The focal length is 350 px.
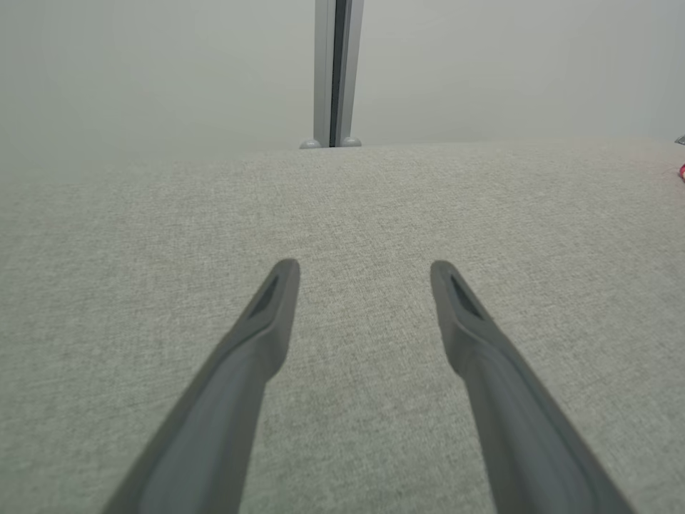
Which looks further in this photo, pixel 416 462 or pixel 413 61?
pixel 413 61

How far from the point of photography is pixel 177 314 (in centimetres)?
16.3

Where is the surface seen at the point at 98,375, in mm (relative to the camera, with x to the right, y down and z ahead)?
(-93, 45, 141)

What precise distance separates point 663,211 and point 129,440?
0.369 m

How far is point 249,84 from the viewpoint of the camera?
20.73 inches

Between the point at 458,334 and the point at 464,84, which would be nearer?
the point at 458,334

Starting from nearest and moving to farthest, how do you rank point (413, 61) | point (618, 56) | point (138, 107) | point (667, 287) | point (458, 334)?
point (458, 334)
point (667, 287)
point (138, 107)
point (413, 61)
point (618, 56)

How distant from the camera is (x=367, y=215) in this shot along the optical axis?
228mm

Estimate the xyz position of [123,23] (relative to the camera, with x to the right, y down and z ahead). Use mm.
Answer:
(-273, -292, 440)

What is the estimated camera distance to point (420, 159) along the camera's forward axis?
12.26 inches

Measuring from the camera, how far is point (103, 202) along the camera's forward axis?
23.6 cm

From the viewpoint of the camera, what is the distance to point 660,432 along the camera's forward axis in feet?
0.413

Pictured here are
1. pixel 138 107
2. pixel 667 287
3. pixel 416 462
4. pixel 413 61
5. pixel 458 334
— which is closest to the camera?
pixel 458 334

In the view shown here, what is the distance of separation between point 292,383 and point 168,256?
10.3 cm

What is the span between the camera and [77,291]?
0.173m

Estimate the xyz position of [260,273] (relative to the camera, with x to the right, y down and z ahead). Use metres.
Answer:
(-0.042, 0.008, 0.184)

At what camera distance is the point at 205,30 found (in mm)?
467

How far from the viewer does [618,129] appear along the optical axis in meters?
0.776

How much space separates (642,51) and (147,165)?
3.106 feet

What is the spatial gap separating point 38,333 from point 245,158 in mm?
190

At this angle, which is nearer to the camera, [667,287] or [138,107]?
[667,287]

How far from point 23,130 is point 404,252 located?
576mm

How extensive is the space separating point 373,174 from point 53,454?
23.9 centimetres
